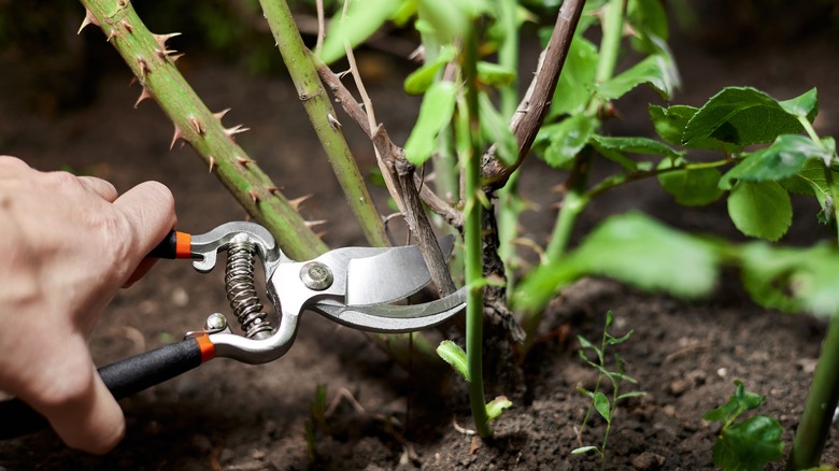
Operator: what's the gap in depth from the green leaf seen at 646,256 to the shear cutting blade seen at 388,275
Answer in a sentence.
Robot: Relative to the camera, the shear cutting blade seen at 388,275 is deeper than the green leaf seen at 646,256 by 0.146 m.
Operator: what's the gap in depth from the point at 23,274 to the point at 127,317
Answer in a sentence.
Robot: Relative to the camera, the point at 127,317 is deeper than the point at 23,274 by 0.218 m.
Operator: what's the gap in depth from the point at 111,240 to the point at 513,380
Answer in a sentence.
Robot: Relative to the camera, the point at 513,380 is deeper than the point at 111,240 by 0.084 m.
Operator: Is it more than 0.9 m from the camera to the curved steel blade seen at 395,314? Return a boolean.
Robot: False
